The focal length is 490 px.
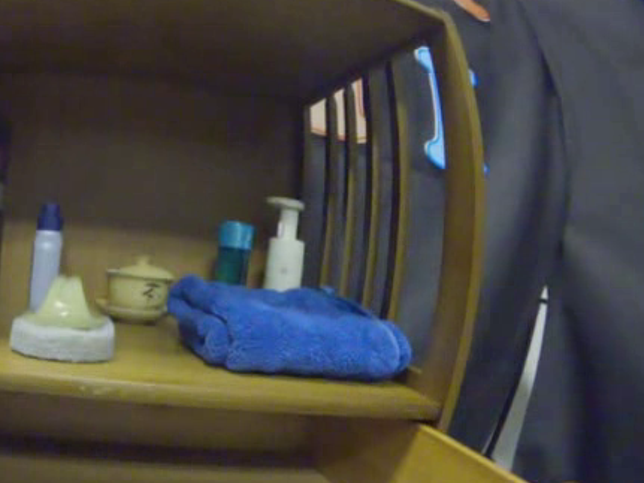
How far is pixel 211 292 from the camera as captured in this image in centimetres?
41.3

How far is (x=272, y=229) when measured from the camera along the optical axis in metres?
0.696

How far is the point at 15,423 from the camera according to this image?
356 mm

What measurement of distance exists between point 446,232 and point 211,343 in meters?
0.221

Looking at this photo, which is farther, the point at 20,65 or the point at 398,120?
the point at 20,65

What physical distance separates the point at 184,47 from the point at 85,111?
18.2cm

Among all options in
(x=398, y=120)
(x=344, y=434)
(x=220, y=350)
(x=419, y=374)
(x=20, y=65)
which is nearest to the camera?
(x=220, y=350)

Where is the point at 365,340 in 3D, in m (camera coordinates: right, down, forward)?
(0.036, 0.085, 0.385)

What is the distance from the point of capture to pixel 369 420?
41.1 cm

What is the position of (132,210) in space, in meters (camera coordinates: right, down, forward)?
(-0.243, -0.052, 0.612)

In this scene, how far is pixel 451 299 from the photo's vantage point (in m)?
0.387

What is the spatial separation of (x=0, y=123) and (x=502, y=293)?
0.909 meters

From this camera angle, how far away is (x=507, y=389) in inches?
39.92

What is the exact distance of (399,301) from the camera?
46.5cm

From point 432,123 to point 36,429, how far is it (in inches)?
34.06

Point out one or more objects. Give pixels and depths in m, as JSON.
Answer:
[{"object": "small lidded cup", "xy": [136, 290], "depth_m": 0.492}, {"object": "small bottle", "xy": [45, 251], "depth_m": 0.464}, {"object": "white pump bottle", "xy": [281, 245], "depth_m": 0.602}, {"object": "folded blue towel", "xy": [284, 329], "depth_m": 0.353}]

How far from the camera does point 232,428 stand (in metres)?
0.451

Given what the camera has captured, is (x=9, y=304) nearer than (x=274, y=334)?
No
